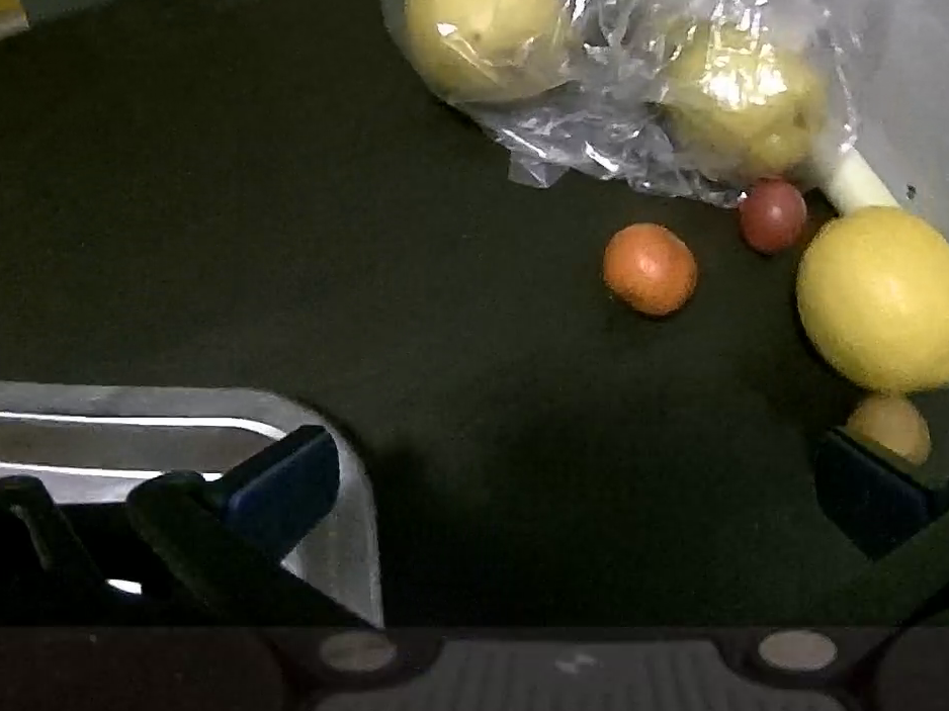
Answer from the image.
Can you tell whether the small orange fruit near column 650, row 267 is broader than 5cm? True or false?
Answer: False.
What's the depth to the small orange fruit near column 650, row 267? A rough figure will do.
Answer: 22cm.
Could you check which is nearer to the camera, the yellow lemon near column 884, row 300 or the steel tray near column 66, row 412?
Answer: The steel tray.
